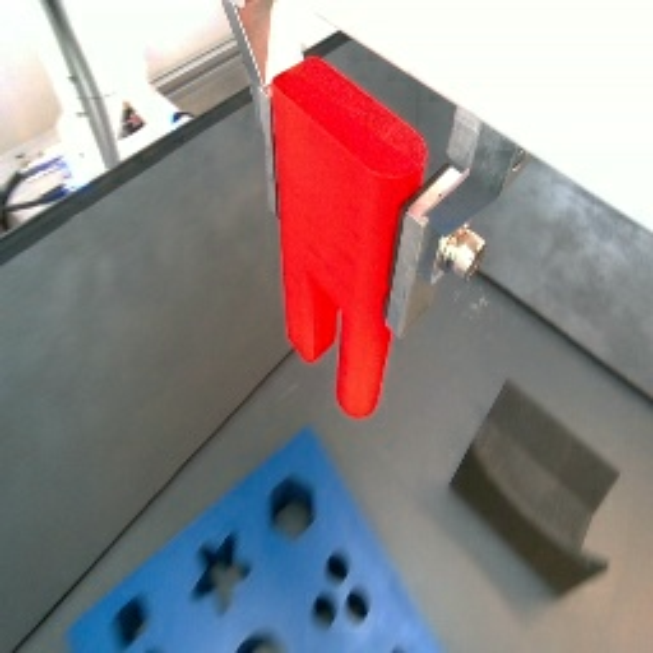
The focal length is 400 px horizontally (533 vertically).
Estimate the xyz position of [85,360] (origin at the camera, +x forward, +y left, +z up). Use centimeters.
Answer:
(36.2, 21.3, -2.2)

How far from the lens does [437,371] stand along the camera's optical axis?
18.84 inches

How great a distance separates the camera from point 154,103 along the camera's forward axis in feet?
1.781

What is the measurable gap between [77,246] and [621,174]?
39.8 cm

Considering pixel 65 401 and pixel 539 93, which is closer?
pixel 539 93

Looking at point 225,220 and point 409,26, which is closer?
point 409,26

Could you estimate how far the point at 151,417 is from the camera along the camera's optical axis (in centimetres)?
39.4

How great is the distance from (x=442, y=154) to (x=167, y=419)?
1.479 feet

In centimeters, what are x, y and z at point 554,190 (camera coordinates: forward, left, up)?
(49.9, -29.7, 13.2)

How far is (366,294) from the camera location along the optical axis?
133 millimetres

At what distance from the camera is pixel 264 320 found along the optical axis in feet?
1.512

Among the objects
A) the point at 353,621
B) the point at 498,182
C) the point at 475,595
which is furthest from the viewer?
the point at 475,595

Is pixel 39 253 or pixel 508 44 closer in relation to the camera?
pixel 508 44

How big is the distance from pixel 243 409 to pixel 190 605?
0.558 ft

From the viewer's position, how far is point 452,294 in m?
0.537

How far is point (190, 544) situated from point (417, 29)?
0.338m

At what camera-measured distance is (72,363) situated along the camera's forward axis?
0.356 m

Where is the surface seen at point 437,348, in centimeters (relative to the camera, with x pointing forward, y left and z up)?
(49.5, -14.7, -1.7)

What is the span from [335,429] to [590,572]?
244mm

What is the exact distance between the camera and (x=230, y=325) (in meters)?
0.438

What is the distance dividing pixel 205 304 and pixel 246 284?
50 mm

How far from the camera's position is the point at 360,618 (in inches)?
12.80

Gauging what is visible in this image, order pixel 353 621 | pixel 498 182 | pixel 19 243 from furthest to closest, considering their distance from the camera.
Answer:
1. pixel 19 243
2. pixel 353 621
3. pixel 498 182
